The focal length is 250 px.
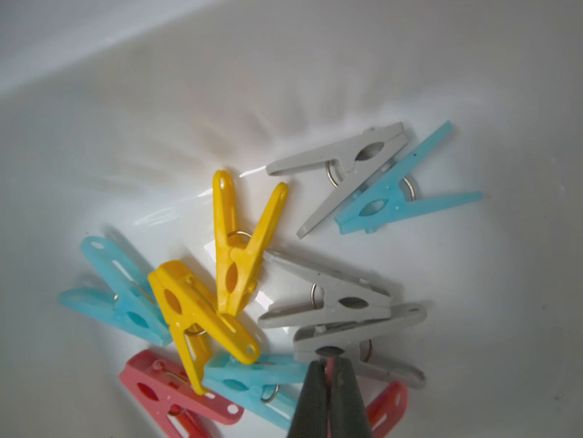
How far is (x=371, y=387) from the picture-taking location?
112mm

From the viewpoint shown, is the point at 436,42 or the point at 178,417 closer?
the point at 436,42

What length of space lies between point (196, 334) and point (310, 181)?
8.3cm

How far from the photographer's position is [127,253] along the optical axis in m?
0.117

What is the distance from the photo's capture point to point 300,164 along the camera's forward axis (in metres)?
0.102

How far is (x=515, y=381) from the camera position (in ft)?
0.321

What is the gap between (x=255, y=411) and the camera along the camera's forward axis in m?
0.112

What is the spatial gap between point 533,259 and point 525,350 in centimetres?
3.7

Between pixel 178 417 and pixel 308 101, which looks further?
pixel 178 417

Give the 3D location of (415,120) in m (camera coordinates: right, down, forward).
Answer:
(0.051, -0.037, 0.097)

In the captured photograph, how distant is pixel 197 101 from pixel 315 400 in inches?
3.99

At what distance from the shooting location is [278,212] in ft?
0.345

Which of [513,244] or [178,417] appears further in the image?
[178,417]

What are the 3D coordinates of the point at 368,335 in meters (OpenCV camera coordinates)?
(0.034, 0.048, 0.105)

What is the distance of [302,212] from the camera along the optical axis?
107mm

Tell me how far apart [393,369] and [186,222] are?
11.2 cm

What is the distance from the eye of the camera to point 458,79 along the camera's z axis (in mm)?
91

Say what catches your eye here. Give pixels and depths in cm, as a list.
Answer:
- grey clothespin (355, 340): 10.5 cm
- red clothespin (388, 406): 10.4 cm
